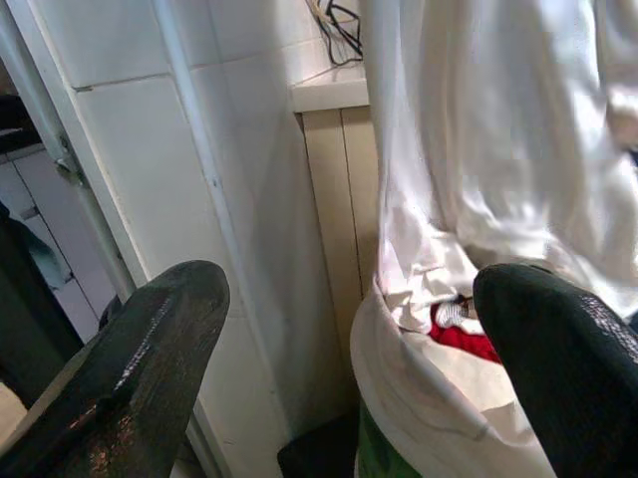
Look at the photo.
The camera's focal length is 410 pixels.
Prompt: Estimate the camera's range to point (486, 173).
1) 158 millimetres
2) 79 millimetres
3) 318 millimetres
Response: 3

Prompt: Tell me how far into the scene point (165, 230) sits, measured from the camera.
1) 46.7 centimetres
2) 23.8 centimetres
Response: 1

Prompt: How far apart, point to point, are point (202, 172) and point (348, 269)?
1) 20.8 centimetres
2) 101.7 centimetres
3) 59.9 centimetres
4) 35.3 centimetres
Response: 4

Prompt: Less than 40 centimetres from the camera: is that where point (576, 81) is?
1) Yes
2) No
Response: 1

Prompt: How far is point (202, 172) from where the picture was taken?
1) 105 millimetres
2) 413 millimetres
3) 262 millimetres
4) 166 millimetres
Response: 2

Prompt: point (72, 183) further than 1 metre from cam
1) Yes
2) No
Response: 2

